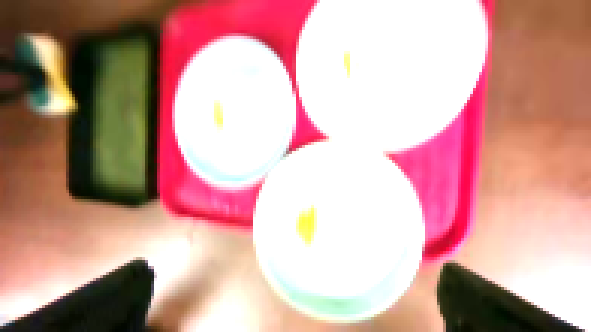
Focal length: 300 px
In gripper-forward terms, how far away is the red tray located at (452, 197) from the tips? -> about 19.4 centimetres
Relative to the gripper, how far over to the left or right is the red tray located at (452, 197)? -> 16.3 centimetres to the right
